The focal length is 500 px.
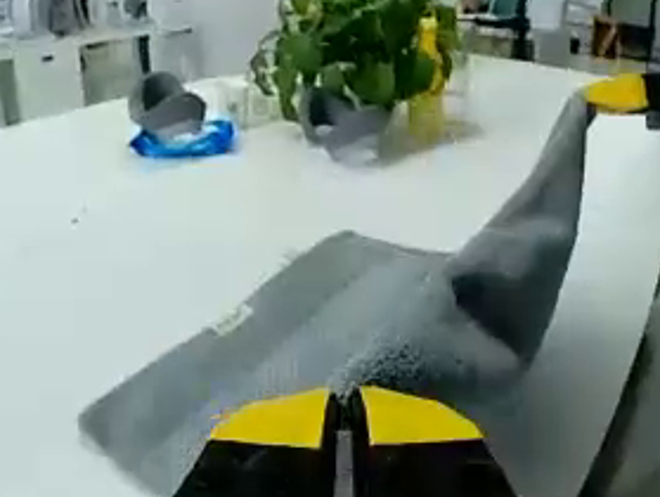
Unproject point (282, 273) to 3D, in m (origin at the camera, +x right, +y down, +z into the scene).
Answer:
(-0.045, 0.024, 0.481)

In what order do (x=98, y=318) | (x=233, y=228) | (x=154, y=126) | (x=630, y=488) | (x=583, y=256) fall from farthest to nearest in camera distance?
(x=154, y=126) > (x=233, y=228) > (x=583, y=256) > (x=98, y=318) > (x=630, y=488)

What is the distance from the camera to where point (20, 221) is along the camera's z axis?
573 millimetres

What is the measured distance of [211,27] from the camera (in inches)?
123.33

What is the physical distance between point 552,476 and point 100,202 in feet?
1.999

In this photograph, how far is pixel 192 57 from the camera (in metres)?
3.238

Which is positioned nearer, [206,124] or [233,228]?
[233,228]

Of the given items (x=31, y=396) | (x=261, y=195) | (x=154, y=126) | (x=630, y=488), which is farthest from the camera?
(x=154, y=126)

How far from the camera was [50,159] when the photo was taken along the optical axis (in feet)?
2.538

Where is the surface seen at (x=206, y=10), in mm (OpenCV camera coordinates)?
(-887, -1618, 3132)

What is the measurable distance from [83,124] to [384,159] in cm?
65.9

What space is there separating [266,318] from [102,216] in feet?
0.997

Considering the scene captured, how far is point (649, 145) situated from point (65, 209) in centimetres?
102.2

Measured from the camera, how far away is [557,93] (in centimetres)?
122.4

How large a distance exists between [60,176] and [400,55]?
583mm

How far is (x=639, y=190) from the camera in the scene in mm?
651

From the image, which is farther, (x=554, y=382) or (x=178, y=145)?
(x=178, y=145)

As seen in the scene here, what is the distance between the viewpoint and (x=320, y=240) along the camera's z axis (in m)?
0.551

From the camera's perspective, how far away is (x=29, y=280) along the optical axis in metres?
0.462

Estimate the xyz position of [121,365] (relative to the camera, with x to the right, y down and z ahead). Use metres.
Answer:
(-0.166, 0.098, 0.371)

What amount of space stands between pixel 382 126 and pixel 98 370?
0.548 m

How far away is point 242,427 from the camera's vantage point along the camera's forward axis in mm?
98

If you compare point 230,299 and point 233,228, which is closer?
point 230,299
